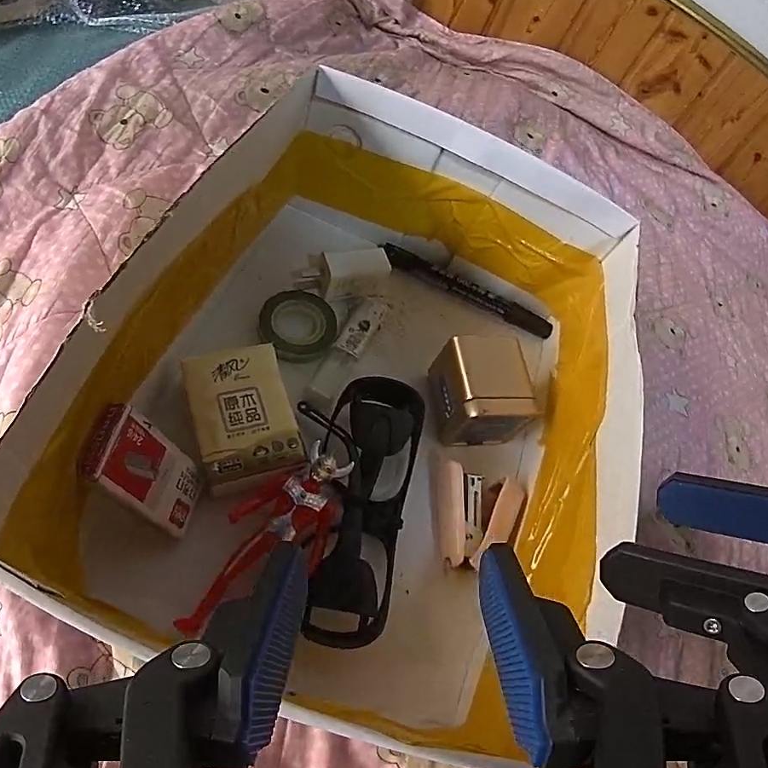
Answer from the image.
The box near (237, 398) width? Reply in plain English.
0.053 m
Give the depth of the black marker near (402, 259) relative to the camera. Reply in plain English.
Looks like 0.360 m.
